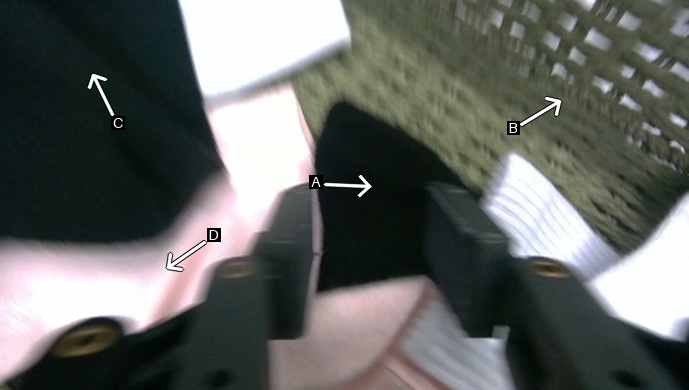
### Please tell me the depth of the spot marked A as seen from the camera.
10.8 centimetres

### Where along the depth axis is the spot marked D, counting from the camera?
9.7 centimetres

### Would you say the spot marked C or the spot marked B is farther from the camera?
the spot marked B

